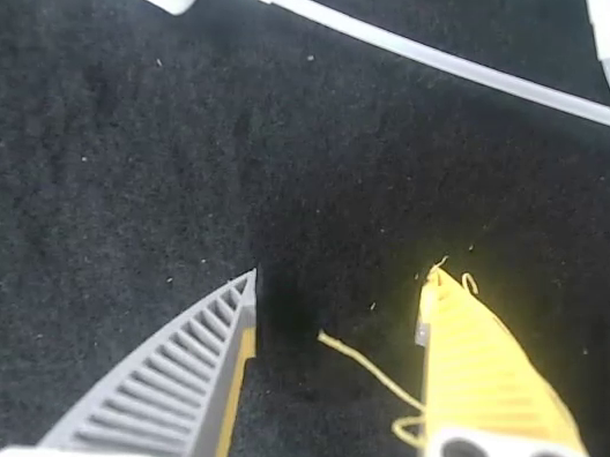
measured depth of the bench @ column 101, row 154: 12.7 centimetres
depth at the point at column 573, row 277: 12.7 centimetres
Euclidean the point at column 419, row 284–the point at column 542, row 369: 3.7 centimetres
camera depth of the point at column 253, row 144: 12.5 centimetres
depth of the point at column 222, row 61: 12.3 centimetres
viewer distance to the point at column 542, row 369: 13.0 centimetres
the point at column 222, row 61 distance from the bench @ column 101, row 154: 3.6 centimetres
the point at column 134, row 222 distance from viewpoint: 12.8 centimetres
